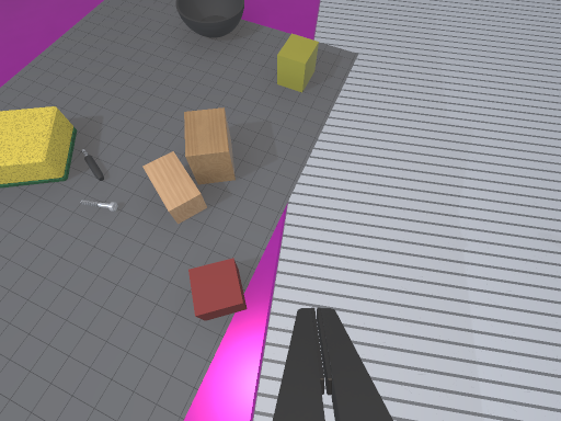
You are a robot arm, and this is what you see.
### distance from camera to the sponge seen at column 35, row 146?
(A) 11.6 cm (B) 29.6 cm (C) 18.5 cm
(B) 29.6 cm

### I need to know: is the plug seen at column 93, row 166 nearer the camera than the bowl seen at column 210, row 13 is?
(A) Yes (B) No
(A) Yes

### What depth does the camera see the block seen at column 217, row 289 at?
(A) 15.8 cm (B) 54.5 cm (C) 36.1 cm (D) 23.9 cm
(D) 23.9 cm

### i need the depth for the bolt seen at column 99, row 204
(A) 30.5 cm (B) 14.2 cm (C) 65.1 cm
(A) 30.5 cm

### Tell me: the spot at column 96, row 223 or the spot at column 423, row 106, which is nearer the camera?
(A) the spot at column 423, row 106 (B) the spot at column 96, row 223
(B) the spot at column 96, row 223

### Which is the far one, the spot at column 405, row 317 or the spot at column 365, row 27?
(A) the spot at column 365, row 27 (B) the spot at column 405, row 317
(A) the spot at column 365, row 27

